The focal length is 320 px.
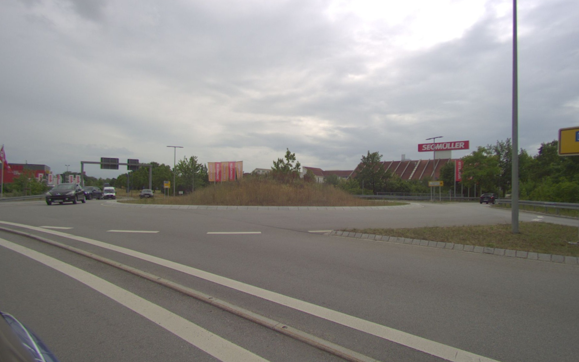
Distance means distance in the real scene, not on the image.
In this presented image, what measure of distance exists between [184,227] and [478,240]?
8.48 metres

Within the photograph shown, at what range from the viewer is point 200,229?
399 inches

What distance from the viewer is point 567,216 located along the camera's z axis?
66.5 feet

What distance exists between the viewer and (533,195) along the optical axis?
30852mm

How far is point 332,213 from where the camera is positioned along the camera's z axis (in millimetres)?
15586

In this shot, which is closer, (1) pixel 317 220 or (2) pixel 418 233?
(2) pixel 418 233

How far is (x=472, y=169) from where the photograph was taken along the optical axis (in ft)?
195

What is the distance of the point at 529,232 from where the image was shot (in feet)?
31.5

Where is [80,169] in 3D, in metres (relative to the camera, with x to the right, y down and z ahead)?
(-37.44, -1.98, 57.44)

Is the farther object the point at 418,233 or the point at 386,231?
the point at 386,231

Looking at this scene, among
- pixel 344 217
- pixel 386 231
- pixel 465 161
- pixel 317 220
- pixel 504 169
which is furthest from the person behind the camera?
pixel 504 169

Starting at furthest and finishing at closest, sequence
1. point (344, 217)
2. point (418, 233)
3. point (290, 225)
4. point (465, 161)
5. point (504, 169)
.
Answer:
1. point (504, 169)
2. point (465, 161)
3. point (344, 217)
4. point (290, 225)
5. point (418, 233)

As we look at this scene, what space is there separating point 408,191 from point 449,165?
24.1m

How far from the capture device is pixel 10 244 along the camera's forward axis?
751cm

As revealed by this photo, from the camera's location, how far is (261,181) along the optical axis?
25.0 meters

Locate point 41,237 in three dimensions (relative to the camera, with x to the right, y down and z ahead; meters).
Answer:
(-6.55, 1.44, 8.47)

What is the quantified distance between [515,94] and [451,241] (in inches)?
191

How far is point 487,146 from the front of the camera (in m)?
67.7

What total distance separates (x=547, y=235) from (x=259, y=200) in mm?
15197

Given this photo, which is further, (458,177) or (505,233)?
(458,177)

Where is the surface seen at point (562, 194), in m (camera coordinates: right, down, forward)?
(23.72, 1.18, 28.21)

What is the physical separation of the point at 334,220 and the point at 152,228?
6666 millimetres

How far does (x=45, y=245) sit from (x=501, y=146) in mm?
76972
